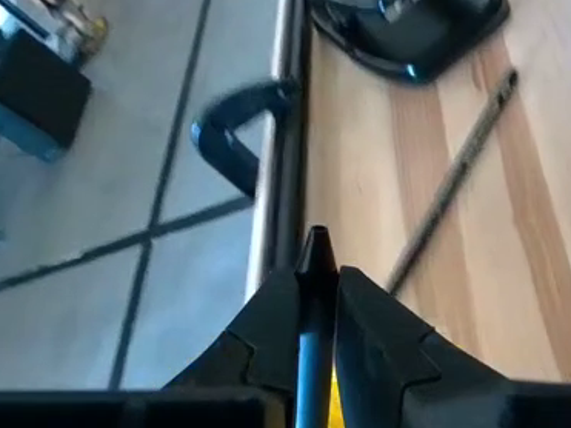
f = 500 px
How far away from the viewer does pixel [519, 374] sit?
21.1 centimeters.
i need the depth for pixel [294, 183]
33.5 centimeters.
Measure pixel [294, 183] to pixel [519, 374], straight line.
17.7 centimeters.
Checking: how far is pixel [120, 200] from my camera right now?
234.1 centimeters.
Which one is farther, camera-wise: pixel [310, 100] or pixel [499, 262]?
Pixel [310, 100].
